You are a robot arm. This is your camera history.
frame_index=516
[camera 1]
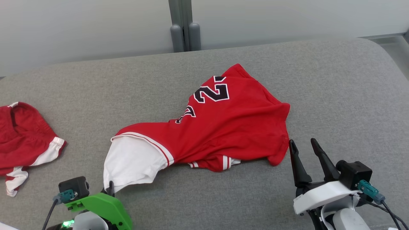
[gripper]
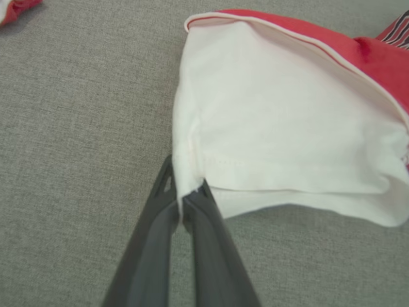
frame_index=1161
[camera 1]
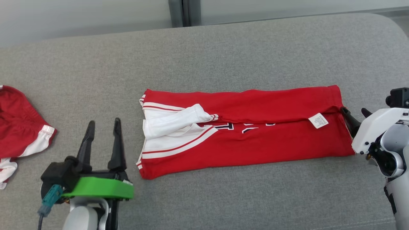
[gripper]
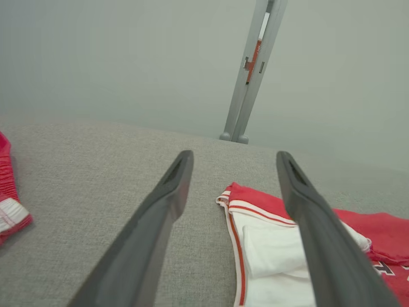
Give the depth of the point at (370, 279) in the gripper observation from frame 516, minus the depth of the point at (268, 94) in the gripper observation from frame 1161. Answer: -50.6 centimeters
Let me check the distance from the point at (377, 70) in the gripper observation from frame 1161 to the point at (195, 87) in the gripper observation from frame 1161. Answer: 61.9 centimeters
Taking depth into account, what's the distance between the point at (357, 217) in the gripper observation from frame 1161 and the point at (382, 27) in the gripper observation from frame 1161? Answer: 66.1 centimeters
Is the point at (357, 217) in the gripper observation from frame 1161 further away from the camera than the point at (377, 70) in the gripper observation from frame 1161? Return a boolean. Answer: False
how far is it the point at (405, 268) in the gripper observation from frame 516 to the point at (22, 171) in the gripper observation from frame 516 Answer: 25.7 centimeters
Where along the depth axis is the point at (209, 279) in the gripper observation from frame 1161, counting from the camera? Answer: 18.7 centimeters
